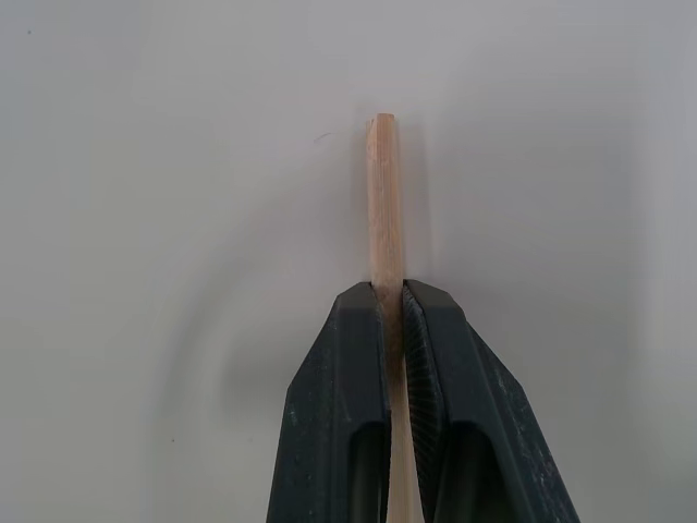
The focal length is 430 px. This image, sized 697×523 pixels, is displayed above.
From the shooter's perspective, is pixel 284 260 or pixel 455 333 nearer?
pixel 455 333

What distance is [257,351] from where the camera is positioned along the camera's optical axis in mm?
108

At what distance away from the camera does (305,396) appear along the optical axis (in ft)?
0.214

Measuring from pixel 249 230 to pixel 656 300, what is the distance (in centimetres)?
10.1

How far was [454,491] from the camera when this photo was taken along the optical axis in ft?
0.211

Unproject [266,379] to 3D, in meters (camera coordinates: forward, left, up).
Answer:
(0.106, 0.020, -0.029)

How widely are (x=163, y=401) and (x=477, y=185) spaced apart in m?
0.095

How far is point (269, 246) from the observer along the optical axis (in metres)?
0.110

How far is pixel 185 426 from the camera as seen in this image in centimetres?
10.5

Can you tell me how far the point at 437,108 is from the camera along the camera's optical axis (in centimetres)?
11.1

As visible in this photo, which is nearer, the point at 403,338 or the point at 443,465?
the point at 443,465

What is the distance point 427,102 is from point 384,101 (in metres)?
0.011

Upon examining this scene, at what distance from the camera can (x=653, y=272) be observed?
10.2 cm

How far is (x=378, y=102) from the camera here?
0.112 metres

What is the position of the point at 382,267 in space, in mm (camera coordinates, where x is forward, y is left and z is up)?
(95, -7, -1)

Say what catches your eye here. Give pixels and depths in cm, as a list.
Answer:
- stick (381, 195): 9.7 cm
